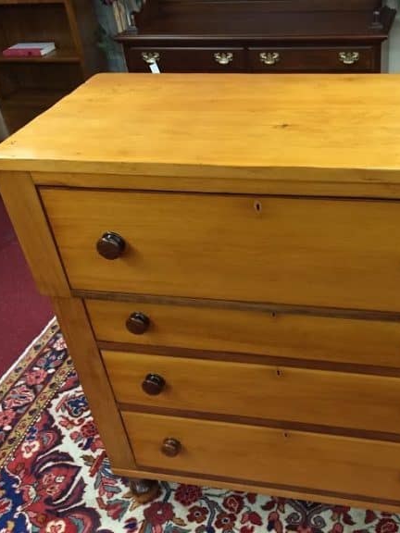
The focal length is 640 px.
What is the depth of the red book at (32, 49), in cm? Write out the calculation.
Endpoints: (3, 51), (55, 49)
True span: about 26.2 cm
Span in the image = sqrt((55 - 3)^2 + (51 - 49)^2) = 52 px
Depth = focal length * true span / span in the image = 640 * 26.2 / 52 = 322.5 cm
